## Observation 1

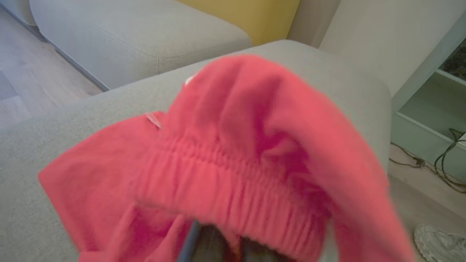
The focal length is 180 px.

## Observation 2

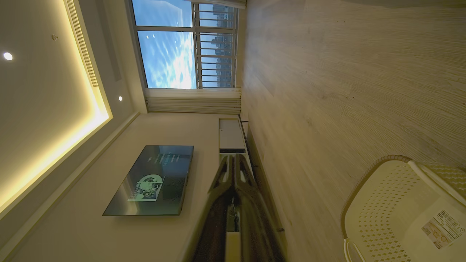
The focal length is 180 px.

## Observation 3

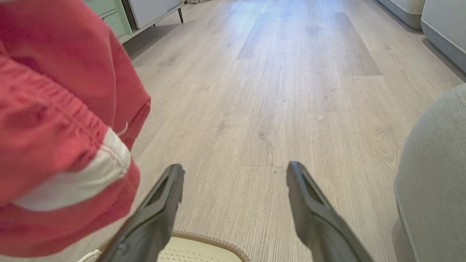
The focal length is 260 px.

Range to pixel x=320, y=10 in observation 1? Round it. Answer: 90 cm
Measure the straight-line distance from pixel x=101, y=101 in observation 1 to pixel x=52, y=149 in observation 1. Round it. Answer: 10 cm
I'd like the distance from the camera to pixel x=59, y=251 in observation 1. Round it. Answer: 16 cm
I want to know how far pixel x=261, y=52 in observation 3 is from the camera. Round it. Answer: 168 cm
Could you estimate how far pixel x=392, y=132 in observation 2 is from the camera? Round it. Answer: 53 cm
